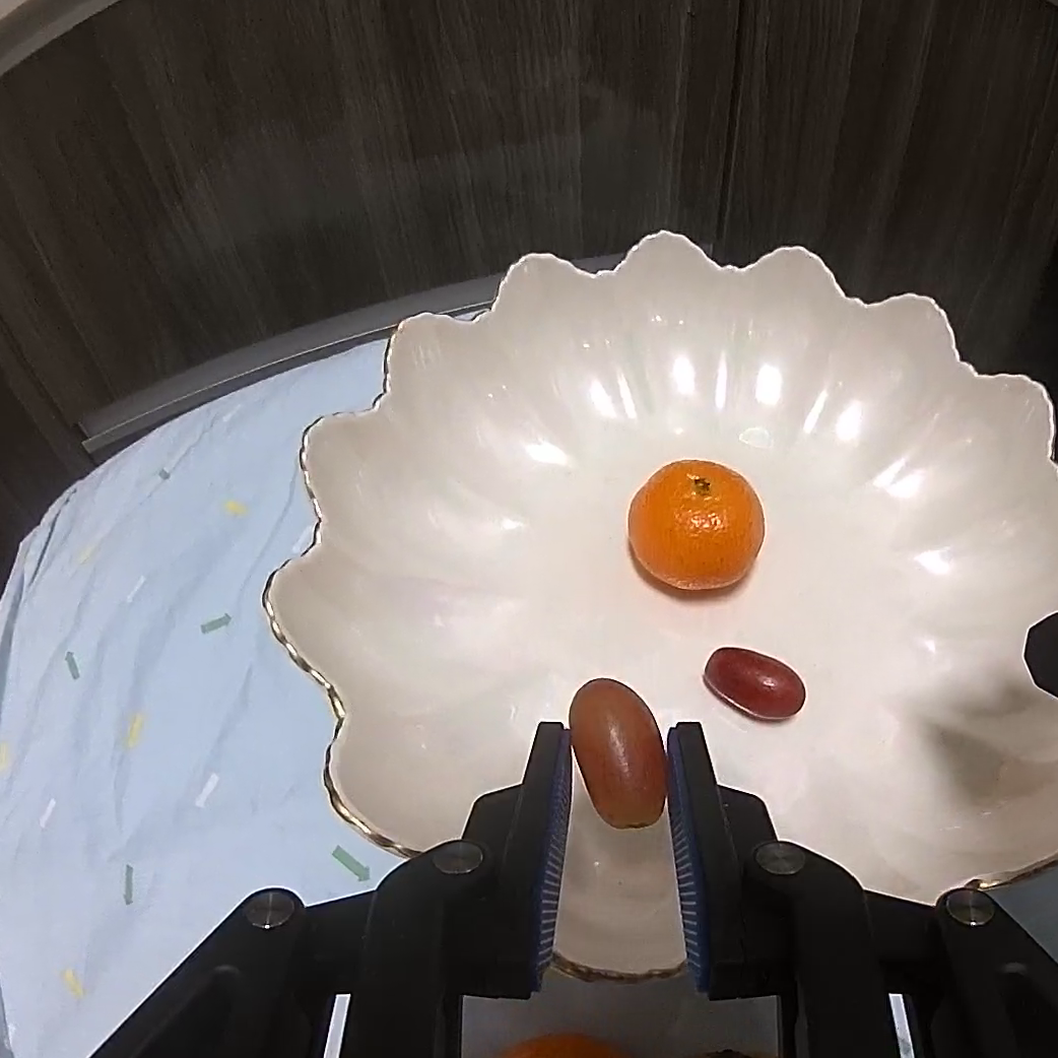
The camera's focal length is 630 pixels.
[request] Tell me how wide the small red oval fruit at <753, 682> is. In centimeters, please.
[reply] 2 centimeters
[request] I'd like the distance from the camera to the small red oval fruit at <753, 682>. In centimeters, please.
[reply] 19 centimeters
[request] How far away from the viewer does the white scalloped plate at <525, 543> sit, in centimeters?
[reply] 24 centimeters
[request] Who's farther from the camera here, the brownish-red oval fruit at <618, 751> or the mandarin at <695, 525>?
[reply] the mandarin
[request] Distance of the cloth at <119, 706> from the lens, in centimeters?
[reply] 20 centimeters
